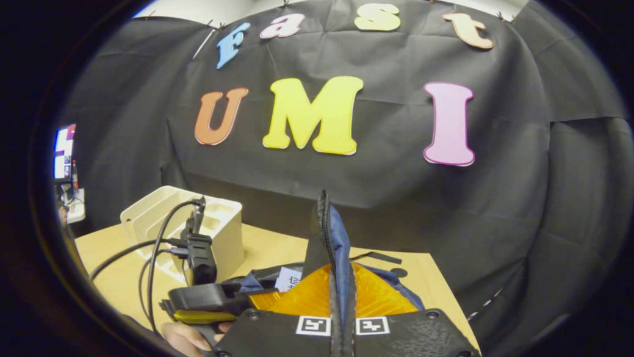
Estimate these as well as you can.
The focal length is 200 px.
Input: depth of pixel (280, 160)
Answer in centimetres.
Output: 70.4 centimeters
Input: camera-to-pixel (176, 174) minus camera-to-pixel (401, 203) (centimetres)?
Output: 37.9 centimeters
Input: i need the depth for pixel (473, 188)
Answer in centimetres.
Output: 47.5 centimeters
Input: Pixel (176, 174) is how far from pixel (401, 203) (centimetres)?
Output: 115.5 centimeters
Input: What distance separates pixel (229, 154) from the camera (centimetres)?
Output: 78.1 centimeters
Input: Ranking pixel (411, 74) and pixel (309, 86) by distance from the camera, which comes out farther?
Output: pixel (309, 86)
